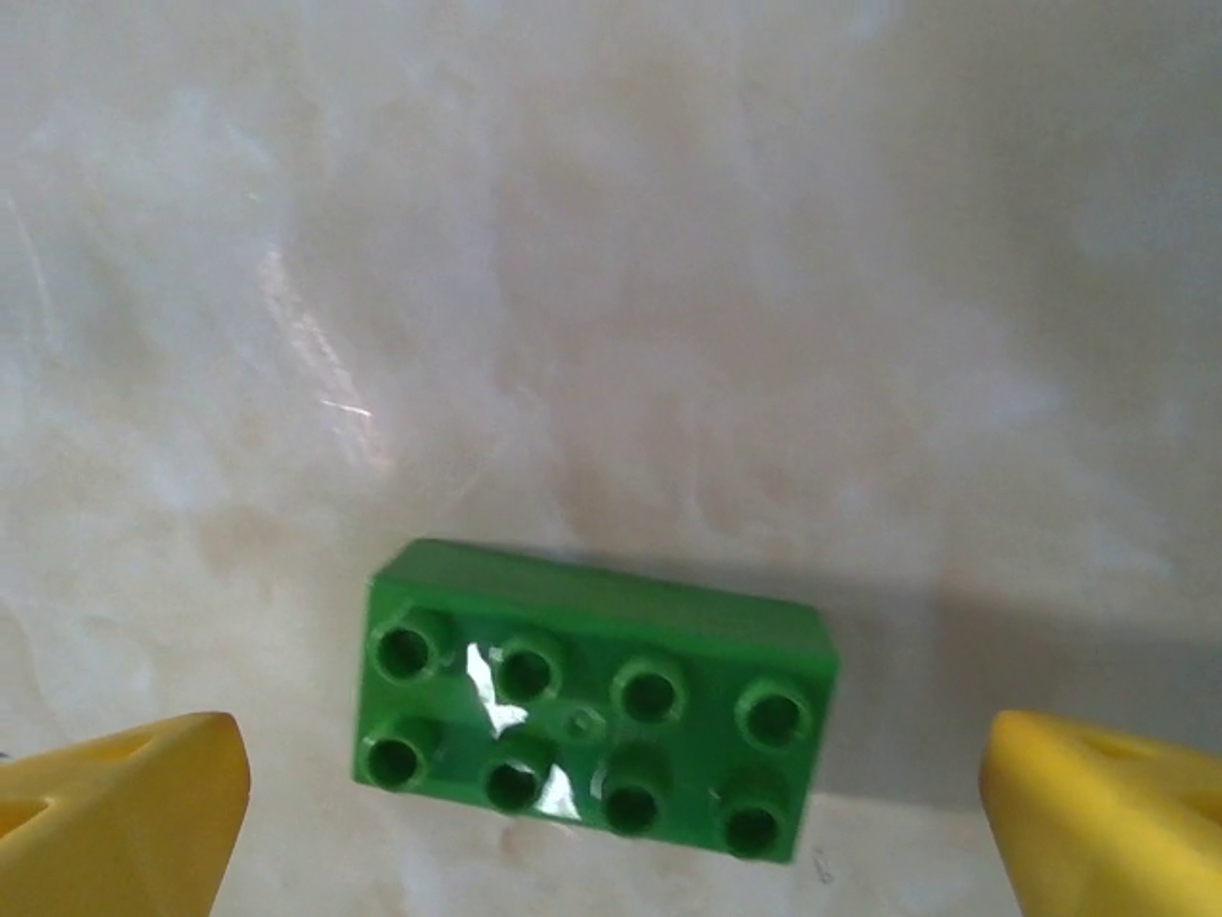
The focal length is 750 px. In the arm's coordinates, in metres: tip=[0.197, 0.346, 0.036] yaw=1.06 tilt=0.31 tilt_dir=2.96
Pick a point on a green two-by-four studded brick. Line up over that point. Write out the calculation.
Green two-by-four studded brick: pixel (594, 726)
Where the gripper would land: (620, 727)
Error right in the picture: about -0.004 m
Error up in the picture: about -0.001 m
Picture right, in the arm's axes = (cos(yaw), sin(yaw)) = (cos(1.06), sin(1.06)) = (0.489, 0.872)
Picture up, in the arm's axes = (-sin(yaw), cos(yaw)) = (-0.872, 0.489)
Move = error right * picture right + error up * picture up = -0.004 * (0.489, 0.872) + (-0.001) * (-0.872, 0.489) = (-0.001, -0.004) m
New position = tip + move = (0.197, 0.346) + (-0.001, -0.004) = (0.196, 0.342) m
Length of the move = sqrt((-0.001)^2 + (-0.004)^2) = 0.004 m
Lined up already (within 0.02 m)? 0.004 < 0.02, so yes
